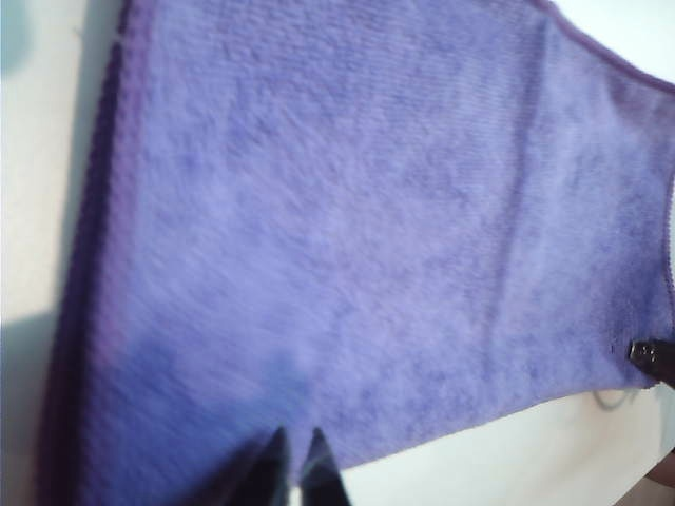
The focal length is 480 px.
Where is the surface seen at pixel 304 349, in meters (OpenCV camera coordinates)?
(-0.013, 0.029, 0.145)

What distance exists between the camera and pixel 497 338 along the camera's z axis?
213 millimetres

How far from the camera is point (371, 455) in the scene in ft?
0.556

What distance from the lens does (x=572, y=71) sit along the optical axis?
0.220 metres

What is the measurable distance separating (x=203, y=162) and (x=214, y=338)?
0.045 meters

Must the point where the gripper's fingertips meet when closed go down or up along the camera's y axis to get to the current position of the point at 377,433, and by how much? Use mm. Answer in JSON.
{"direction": "down", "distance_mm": 25}

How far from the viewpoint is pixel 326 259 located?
145mm

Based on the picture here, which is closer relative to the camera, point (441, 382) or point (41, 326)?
point (41, 326)

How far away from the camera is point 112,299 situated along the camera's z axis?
0.104 m

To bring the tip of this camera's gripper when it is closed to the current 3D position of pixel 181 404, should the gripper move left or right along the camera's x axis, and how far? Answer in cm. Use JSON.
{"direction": "left", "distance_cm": 3.2}

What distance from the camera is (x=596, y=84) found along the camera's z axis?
23.8cm

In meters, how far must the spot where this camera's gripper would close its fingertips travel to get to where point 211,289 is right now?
0.047

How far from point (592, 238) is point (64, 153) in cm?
25.8

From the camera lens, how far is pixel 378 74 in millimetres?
145

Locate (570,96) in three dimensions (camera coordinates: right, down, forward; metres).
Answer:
(0.103, -0.073, 0.222)

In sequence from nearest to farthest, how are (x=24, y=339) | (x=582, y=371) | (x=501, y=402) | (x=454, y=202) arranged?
(x=24, y=339) → (x=454, y=202) → (x=501, y=402) → (x=582, y=371)

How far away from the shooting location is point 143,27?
0.321 ft

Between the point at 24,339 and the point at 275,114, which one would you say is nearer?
the point at 24,339

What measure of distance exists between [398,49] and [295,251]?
70mm

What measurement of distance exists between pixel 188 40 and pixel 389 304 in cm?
10.1

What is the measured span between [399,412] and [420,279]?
0.049 metres

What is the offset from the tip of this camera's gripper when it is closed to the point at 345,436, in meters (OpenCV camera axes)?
(0.009, 0.023, 0.064)

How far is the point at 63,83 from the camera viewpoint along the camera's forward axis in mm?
89

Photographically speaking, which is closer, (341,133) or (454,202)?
(341,133)

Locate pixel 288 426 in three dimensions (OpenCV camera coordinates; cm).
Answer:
(-1.7, 5.1, 14.3)

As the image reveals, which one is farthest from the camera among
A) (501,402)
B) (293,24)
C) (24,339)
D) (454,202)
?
(501,402)

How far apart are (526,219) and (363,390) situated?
0.107m
